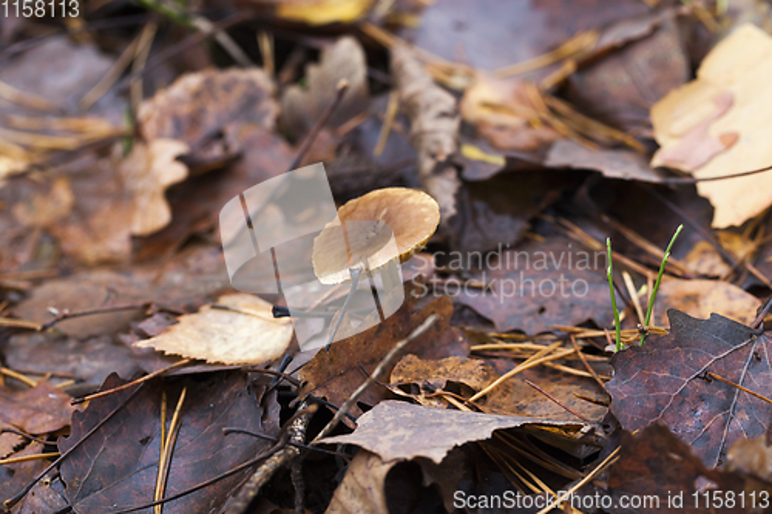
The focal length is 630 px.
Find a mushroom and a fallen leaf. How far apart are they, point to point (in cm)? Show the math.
Mushroom: pixel (372, 236), depth ≈ 16.8 cm
Fallen leaf: pixel (425, 431), depth ≈ 14.2 cm
Difference across the image ≈ 4.6 cm
Depth difference = 16.8 - 14.2 = 2.6 cm
Distance = √(difference across the image² + depth difference²) = √(4.6² + 2.6²) = 5.3 cm
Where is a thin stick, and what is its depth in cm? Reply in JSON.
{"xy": [374, 377], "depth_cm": 13.7}
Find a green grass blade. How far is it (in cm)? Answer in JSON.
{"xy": [658, 281], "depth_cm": 16.3}
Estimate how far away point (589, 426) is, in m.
0.15
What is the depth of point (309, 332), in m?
0.18
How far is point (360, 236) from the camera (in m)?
0.17
